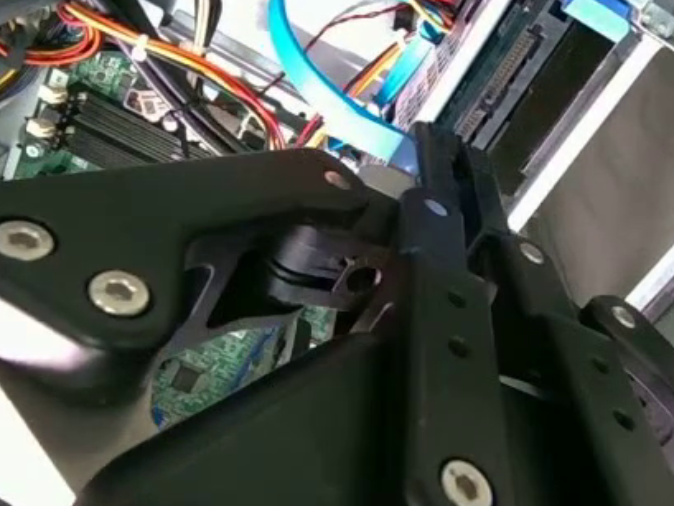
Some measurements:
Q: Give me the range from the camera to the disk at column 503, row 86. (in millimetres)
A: 172
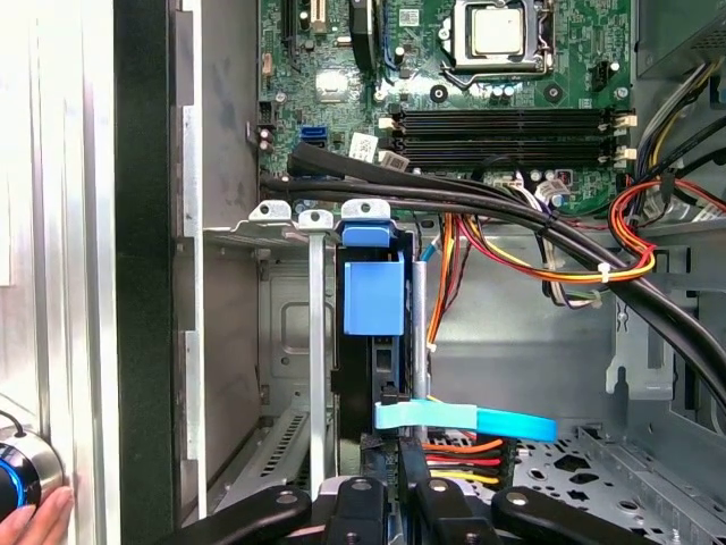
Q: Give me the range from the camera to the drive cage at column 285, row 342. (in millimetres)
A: 316
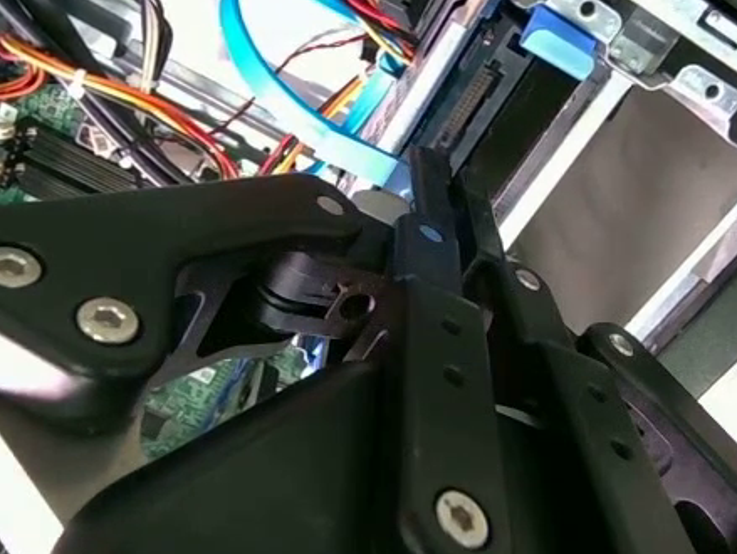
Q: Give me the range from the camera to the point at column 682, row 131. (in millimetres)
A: 223
